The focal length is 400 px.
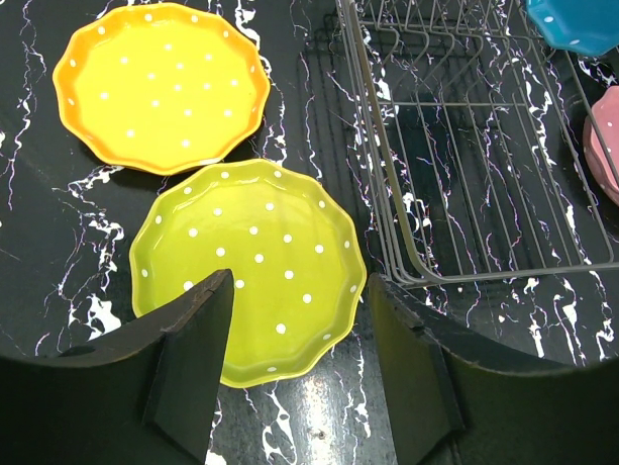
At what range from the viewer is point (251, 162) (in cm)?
36.5

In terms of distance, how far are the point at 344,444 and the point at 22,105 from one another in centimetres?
42.1

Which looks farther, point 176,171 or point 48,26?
point 48,26

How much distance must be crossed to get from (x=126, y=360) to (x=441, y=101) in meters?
0.466

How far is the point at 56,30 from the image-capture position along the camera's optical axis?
0.397 meters

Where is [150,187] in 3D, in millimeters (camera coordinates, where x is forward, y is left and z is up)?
(362, 146, 42)

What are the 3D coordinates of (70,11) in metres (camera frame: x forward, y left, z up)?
(0.408, 0.251, 0.232)

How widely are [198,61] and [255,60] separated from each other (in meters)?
0.060

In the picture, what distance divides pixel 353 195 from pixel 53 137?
28.9 centimetres

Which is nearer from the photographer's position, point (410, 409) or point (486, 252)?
point (410, 409)

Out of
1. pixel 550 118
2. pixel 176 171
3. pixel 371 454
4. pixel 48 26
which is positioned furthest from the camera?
pixel 550 118

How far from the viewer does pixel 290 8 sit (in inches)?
18.29

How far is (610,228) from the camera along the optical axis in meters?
0.443

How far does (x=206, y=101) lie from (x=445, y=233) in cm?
27.5

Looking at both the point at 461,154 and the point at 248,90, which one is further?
the point at 461,154

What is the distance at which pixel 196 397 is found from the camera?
0.102 metres

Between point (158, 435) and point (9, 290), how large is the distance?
0.318 meters

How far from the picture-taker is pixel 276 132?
0.405 m

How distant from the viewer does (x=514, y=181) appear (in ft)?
1.444

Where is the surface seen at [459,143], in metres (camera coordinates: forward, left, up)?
(0.444, -0.170, 0.101)

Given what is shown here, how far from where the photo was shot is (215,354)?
12.3cm

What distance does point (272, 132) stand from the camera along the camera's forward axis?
40.4cm

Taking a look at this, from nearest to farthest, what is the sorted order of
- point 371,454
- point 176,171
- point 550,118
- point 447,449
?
point 447,449 → point 371,454 → point 176,171 → point 550,118
